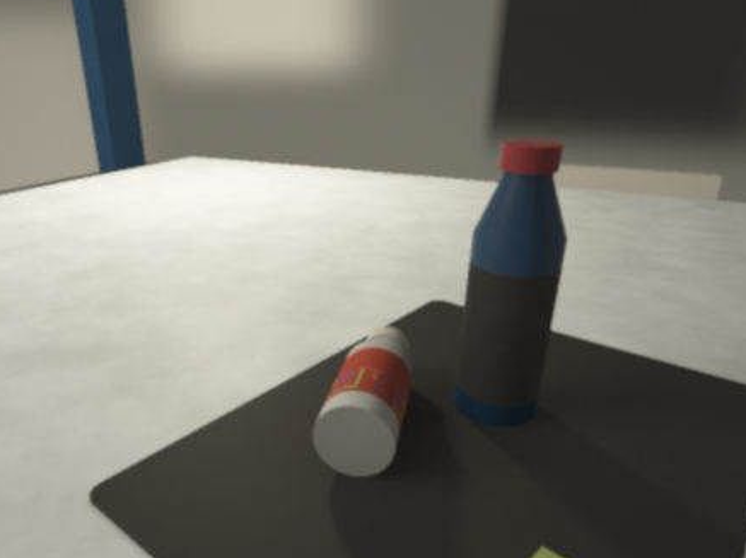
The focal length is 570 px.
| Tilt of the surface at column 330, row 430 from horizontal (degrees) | 90 degrees |
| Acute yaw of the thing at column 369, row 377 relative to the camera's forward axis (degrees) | 9 degrees |
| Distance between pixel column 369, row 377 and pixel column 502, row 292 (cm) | 8.6cm |
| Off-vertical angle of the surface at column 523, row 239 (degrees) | 20 degrees |
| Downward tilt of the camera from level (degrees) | 20 degrees |
